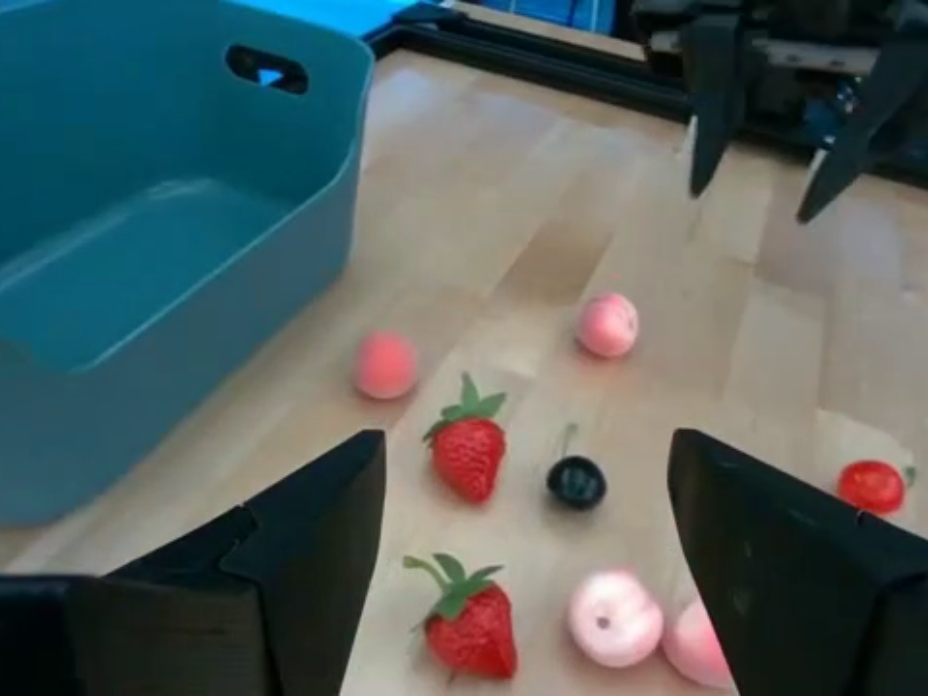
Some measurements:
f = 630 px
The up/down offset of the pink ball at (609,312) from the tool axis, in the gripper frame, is 1.4 inches down.
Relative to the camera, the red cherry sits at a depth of 10.8 inches.
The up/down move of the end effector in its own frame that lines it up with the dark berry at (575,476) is 3.3 inches down.
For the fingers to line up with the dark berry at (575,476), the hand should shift 1.3 inches right.
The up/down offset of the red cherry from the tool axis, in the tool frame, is 3.7 inches down.
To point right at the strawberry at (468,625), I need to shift 0.4 inches left and 4.0 inches down.
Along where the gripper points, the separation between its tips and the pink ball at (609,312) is 8.7 inches.
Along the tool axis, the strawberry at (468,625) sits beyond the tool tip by 2.7 inches.
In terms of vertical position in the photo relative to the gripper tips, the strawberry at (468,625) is further down.
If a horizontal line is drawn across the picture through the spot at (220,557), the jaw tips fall above it.
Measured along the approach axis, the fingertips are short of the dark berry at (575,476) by 5.3 inches.
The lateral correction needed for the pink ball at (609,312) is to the right.
